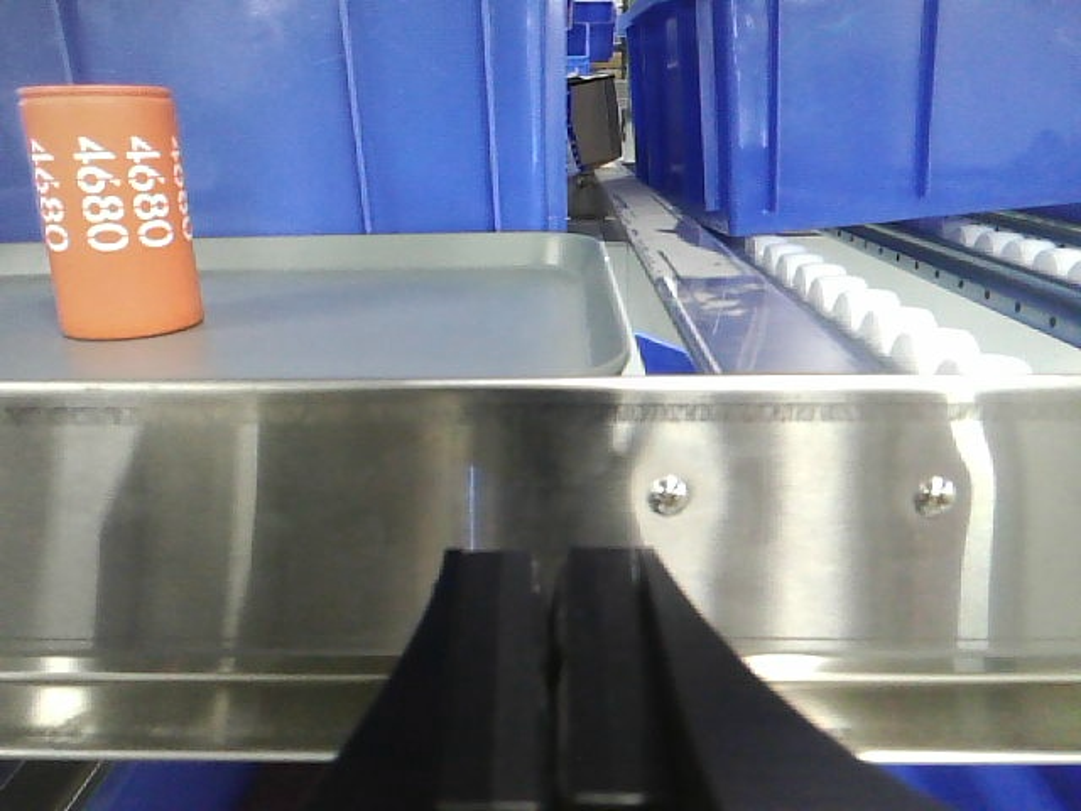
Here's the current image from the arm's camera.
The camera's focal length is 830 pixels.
Operator: What is the longest measurement of the orange capacitor? Report lengths in cm. Round it. Return JSON.
Robot: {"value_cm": 8}
Operator: Which has the larger distance to the camera, the orange capacitor or the shallow grey tray? Return JSON.
Robot: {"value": "shallow grey tray"}
